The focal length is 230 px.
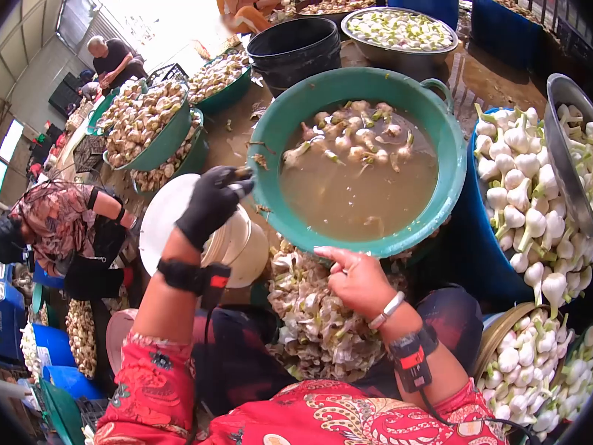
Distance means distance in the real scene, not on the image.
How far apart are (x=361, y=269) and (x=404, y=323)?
0.089m

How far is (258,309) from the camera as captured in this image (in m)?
0.601

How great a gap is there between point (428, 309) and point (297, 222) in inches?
13.57

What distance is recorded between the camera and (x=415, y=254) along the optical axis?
531mm

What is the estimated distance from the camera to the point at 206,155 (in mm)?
1101

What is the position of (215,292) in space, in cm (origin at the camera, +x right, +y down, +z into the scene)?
(-11.3, 10.0, 29.6)

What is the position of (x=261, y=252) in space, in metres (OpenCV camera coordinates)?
(-0.122, 0.106, 0.785)

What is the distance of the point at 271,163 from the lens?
58.4 cm

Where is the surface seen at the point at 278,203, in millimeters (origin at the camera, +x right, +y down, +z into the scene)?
(-43, -44, 538)

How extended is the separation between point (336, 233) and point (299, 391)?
1.125 ft

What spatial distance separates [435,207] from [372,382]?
36.9 cm

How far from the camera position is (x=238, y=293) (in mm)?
835

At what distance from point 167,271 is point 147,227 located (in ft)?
1.458

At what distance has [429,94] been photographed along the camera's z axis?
467 millimetres

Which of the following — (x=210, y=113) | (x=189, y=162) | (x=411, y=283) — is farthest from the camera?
(x=210, y=113)

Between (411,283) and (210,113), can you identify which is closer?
(411,283)

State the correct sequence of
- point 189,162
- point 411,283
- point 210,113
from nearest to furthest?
point 411,283
point 189,162
point 210,113

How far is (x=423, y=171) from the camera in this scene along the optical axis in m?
0.493

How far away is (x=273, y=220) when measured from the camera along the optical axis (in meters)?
0.494

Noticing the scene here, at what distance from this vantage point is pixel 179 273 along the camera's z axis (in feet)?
0.832

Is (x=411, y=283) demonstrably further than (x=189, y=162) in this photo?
No

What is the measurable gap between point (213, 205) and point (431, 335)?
0.326 m
